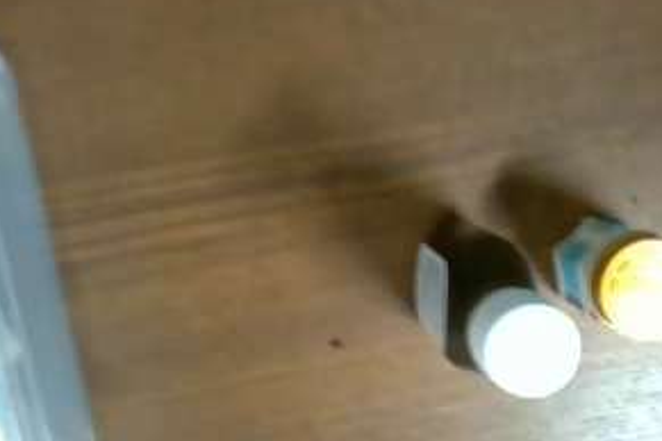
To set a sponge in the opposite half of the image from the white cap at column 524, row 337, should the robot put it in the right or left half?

left

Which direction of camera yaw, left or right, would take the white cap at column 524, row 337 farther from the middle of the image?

left

